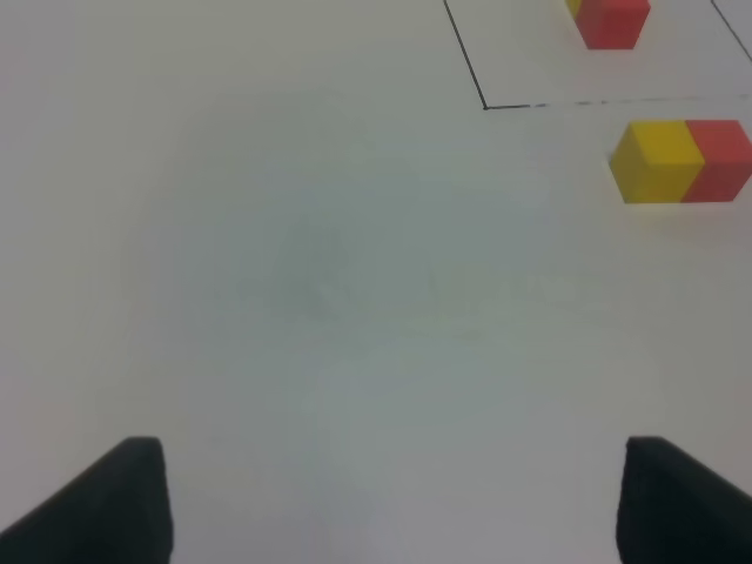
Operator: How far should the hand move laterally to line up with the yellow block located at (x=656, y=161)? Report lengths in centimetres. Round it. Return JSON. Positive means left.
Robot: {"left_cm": -17}
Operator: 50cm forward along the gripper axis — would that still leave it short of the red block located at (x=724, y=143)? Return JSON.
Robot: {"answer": false}
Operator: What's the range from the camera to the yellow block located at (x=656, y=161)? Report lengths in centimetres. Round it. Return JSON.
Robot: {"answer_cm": 46}
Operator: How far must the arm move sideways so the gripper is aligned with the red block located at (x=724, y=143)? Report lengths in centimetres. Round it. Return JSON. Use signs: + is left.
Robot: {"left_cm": -22}
